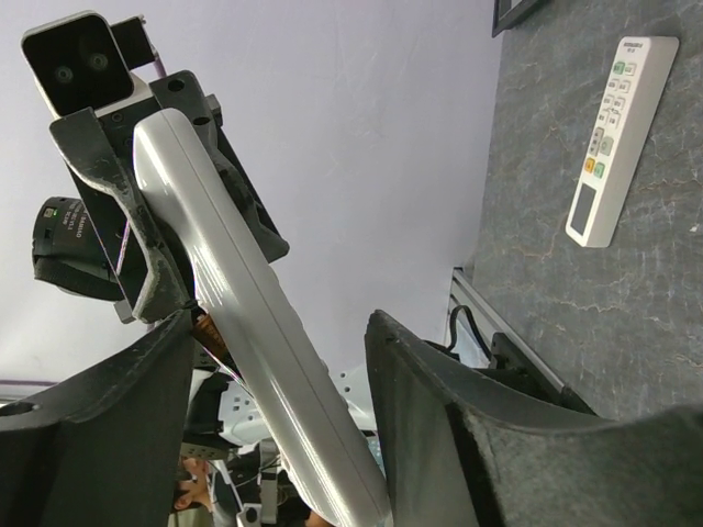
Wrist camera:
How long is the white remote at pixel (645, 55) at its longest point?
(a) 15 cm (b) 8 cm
(a)
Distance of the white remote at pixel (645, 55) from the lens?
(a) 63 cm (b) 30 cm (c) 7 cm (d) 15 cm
(b)
